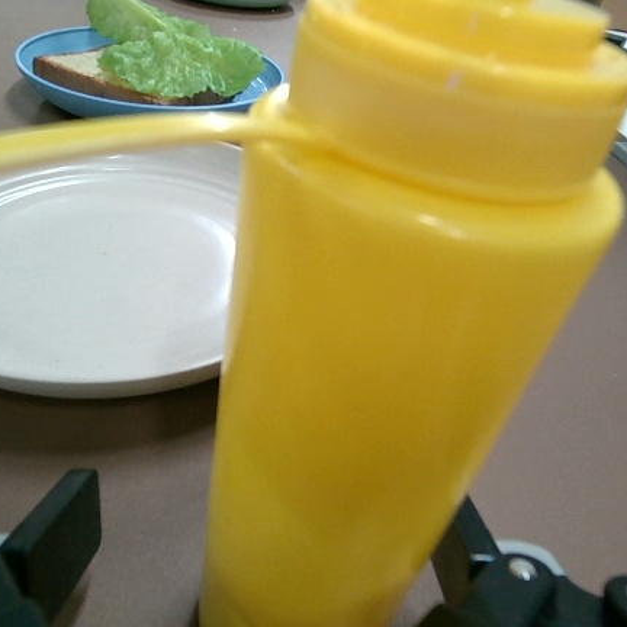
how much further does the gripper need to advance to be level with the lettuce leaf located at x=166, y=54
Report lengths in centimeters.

25.8cm.

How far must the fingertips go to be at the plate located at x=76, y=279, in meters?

0.128m.

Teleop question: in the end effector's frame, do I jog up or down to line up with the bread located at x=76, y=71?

Up.

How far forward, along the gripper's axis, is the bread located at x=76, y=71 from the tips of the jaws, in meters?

0.248m.

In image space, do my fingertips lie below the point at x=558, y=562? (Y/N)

N.

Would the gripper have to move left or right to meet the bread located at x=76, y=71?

Left.

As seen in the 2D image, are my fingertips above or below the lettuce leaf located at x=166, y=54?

Below.

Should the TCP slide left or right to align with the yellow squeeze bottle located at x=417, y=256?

Right.

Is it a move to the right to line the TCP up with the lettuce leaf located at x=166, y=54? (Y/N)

N.

